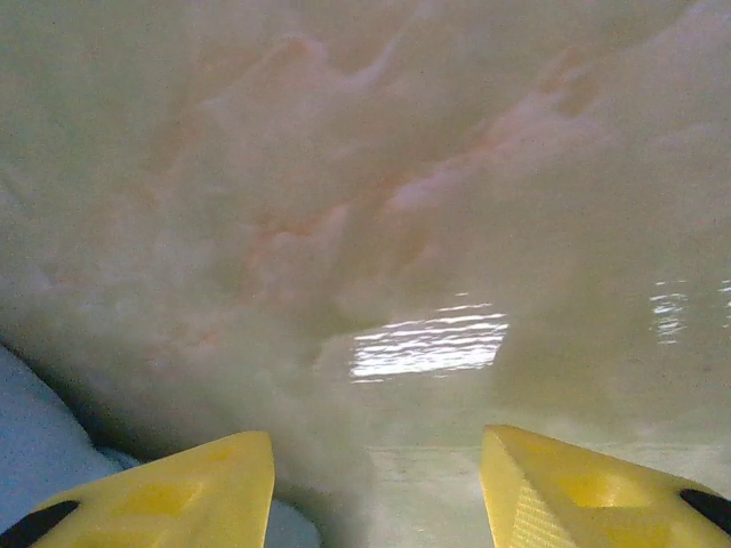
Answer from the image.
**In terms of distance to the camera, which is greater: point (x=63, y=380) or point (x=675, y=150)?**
point (x=63, y=380)

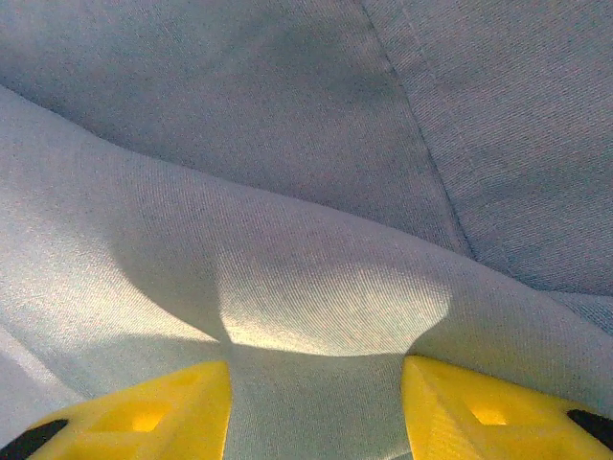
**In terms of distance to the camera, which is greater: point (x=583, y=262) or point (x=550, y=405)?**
point (x=583, y=262)

